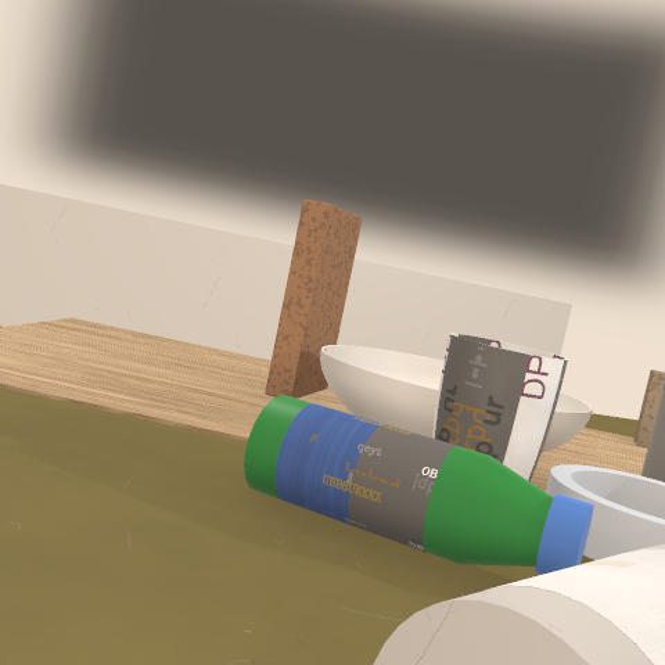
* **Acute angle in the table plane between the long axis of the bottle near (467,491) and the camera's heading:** 66°
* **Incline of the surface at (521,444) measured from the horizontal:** 85°
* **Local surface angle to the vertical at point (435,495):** 17°
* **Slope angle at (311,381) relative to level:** 90°
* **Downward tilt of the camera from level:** 5°
